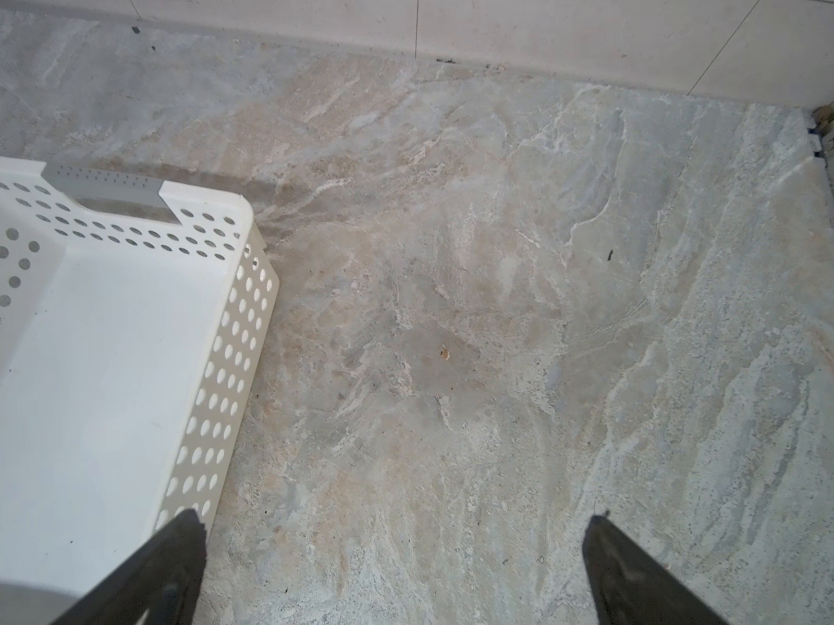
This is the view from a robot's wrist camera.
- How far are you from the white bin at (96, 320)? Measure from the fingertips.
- 32.8 cm.
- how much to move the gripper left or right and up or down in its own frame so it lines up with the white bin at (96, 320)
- 26.2 cm to the left, 3.9 cm down.
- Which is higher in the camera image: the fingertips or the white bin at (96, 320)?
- The white bin at (96, 320).
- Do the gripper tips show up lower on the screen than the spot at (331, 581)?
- No.
